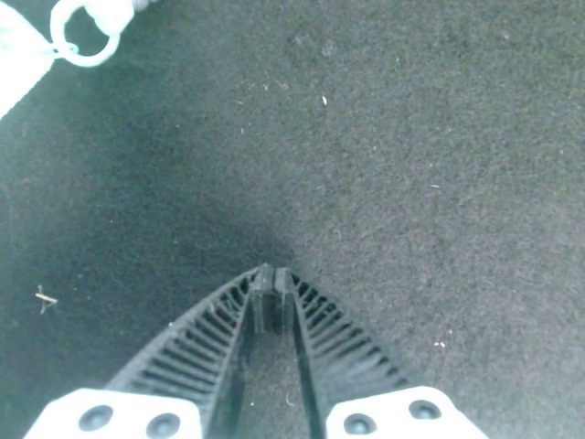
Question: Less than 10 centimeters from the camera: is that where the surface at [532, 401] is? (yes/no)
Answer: no

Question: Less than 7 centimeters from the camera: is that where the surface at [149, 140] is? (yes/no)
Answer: no

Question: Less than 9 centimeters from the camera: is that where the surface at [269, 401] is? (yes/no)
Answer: no

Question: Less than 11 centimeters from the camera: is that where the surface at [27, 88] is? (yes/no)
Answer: no

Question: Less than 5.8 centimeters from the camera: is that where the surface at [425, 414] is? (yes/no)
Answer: no

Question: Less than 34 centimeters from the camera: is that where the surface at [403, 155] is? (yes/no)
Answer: yes

